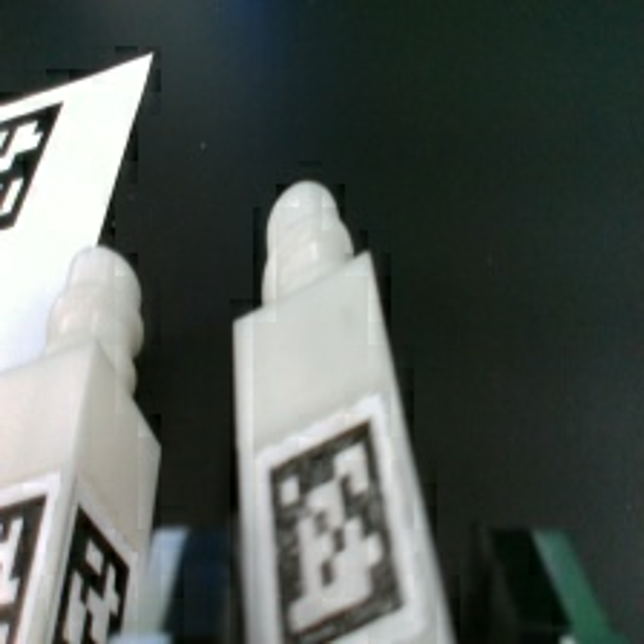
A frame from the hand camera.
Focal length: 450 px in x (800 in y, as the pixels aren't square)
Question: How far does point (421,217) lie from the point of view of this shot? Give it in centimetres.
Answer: Somewhere near 13 centimetres.

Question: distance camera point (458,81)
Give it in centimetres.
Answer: Approximately 15 centimetres.

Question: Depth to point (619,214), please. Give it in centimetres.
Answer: It's roughly 12 centimetres from the lens.

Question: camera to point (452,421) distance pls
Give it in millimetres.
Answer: That's 107 millimetres.

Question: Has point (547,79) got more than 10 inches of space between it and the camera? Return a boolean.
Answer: false

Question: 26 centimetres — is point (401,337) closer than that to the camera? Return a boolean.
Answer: true

